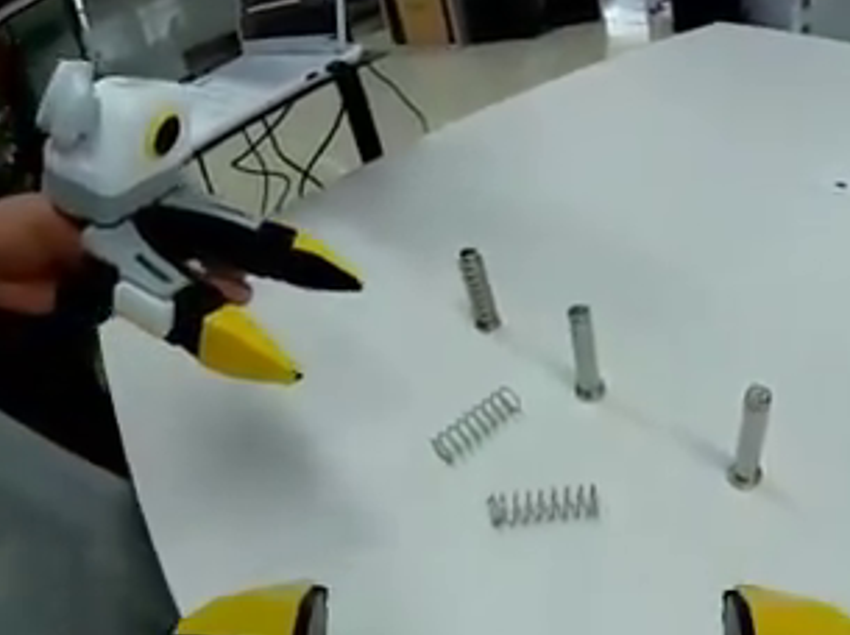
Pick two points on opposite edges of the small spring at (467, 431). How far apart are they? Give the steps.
True size ≈ 5.6 cm
Opposite edges: (438, 455), (514, 394)
Size in the image = √((514 - 438)² + (455 - 394)²) = 97 px
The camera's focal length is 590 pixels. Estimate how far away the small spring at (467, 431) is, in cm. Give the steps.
Distance from the camera = focal length · true size / size in the image = 590 · 5.6 / 97 = 34.1 cm
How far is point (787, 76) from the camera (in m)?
0.724
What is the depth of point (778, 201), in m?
0.457
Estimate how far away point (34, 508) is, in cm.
25.8
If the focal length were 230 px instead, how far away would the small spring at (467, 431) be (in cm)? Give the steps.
Distance from the camera = focal length · true size / size in the image = 230 · 5.6 / 97 = 13.3 cm
